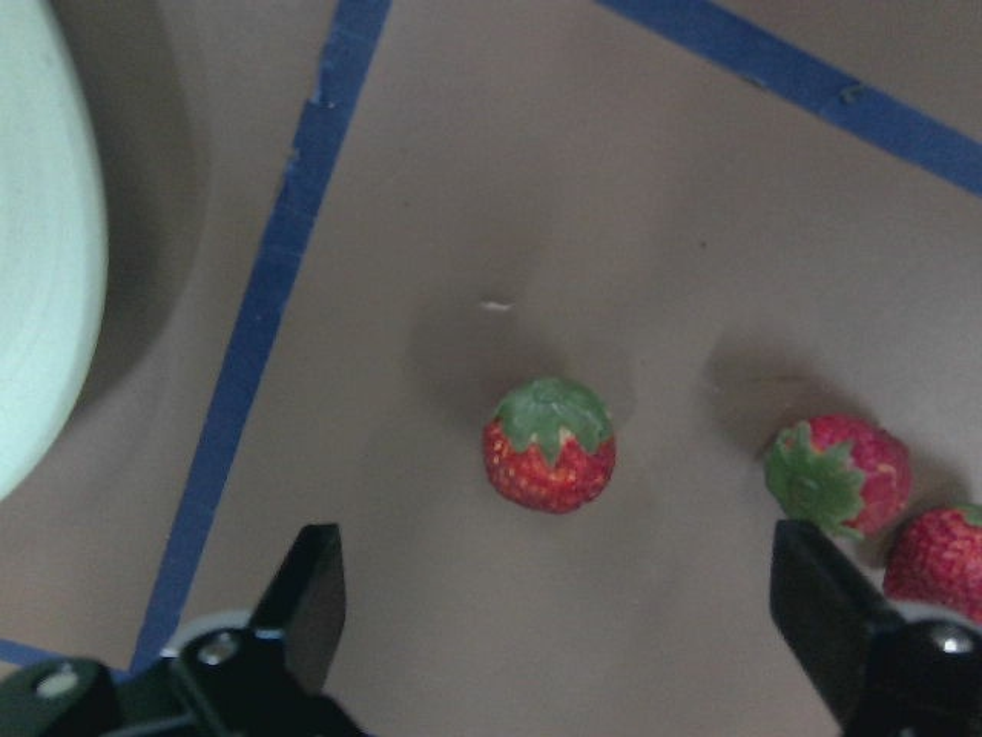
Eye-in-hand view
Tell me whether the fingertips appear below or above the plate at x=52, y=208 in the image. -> The fingertips appear below the plate at x=52, y=208 in the image.
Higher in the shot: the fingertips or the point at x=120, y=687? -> In the shot, the fingertips appear higher than the point at x=120, y=687.
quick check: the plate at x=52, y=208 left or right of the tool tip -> Pretty sure it's left.
